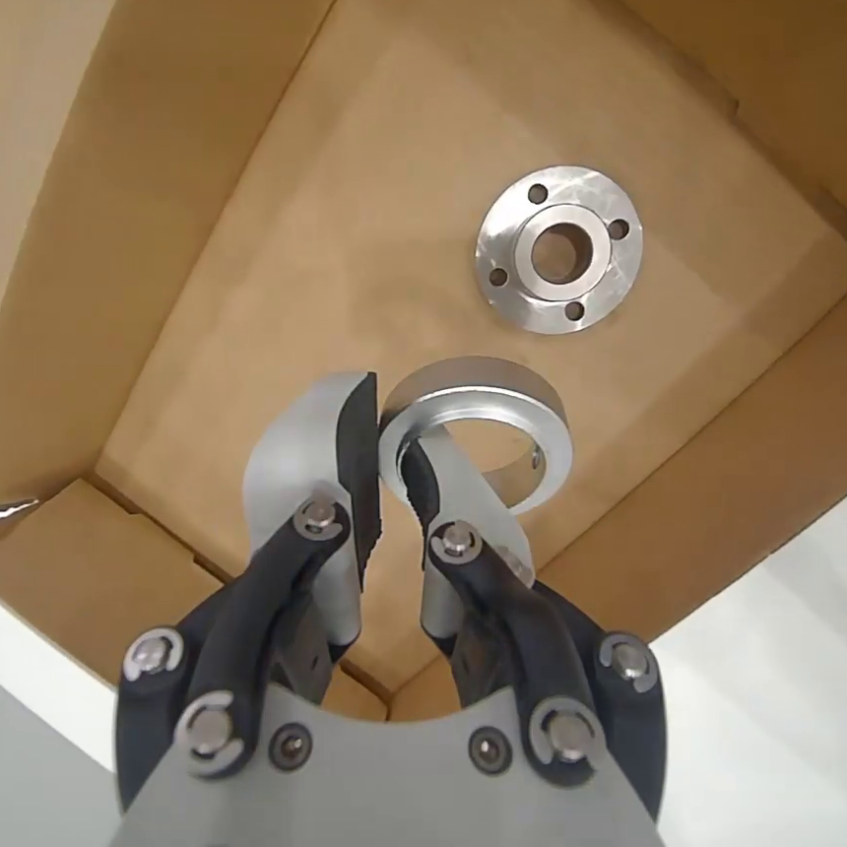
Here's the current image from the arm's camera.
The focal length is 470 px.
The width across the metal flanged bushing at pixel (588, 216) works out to 55 millimetres.
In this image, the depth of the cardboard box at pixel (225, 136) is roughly 165 millimetres.
